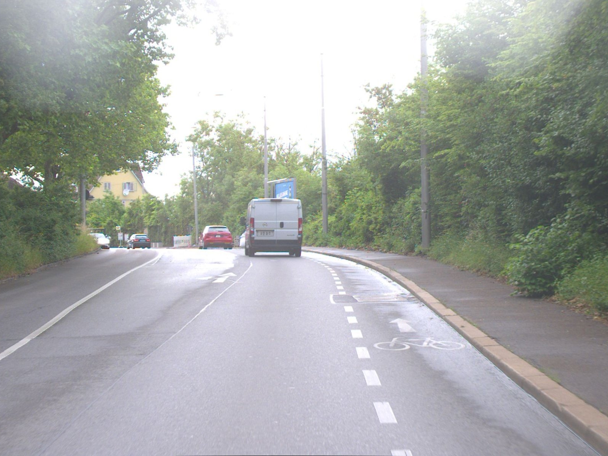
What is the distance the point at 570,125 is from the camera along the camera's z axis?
18.3 meters

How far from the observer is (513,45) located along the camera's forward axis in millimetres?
26843

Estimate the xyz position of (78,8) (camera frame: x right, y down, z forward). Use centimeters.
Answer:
(-630, -608, 3627)

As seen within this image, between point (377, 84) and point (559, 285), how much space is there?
123ft

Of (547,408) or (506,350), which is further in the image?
(506,350)

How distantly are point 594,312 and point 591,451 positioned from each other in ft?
28.9

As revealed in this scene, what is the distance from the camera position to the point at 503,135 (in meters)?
25.1

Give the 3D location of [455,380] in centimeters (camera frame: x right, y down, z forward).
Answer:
(135, 135, 1164)

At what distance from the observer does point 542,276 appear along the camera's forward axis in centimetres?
1958

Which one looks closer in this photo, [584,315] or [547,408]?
[547,408]

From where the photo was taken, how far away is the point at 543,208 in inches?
971

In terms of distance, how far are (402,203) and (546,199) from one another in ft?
87.6

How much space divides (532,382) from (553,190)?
13.3 metres

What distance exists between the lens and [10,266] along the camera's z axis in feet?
110

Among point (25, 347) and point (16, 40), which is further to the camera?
point (16, 40)

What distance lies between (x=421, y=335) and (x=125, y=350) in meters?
3.55

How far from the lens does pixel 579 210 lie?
20.0 metres

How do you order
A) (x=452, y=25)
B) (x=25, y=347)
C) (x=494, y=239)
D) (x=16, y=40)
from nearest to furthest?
(x=25, y=347), (x=452, y=25), (x=494, y=239), (x=16, y=40)

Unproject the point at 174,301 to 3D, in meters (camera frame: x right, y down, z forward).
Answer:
(-2.16, 1.21, 21.79)

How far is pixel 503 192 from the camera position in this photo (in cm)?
2930

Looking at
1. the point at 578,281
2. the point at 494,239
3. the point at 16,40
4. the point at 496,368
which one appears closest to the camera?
the point at 496,368

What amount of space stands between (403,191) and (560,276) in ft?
106

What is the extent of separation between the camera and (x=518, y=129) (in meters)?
22.8
